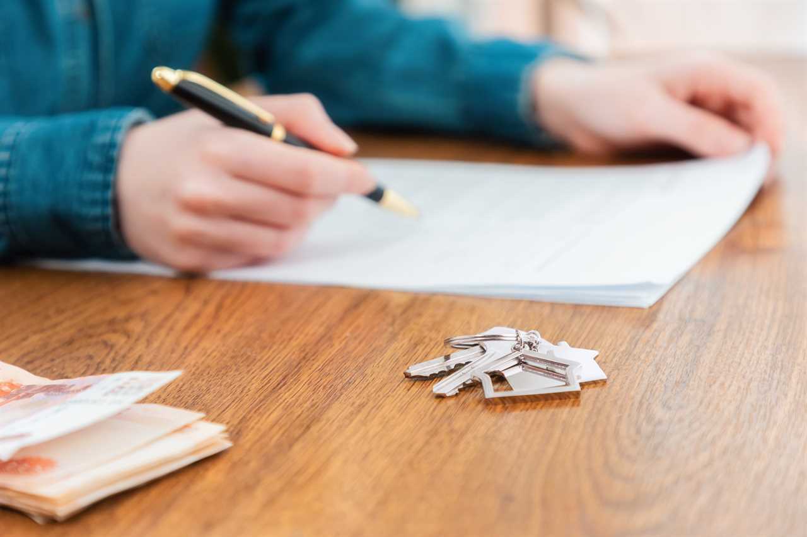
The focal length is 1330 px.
The longest visible dimension of the white document is 30.0 centimeters.
Measured from the camera, the set of keys is 43.5 centimeters away.
The black and gold pen at (248, 120) has a width of 1.0 centimeters.
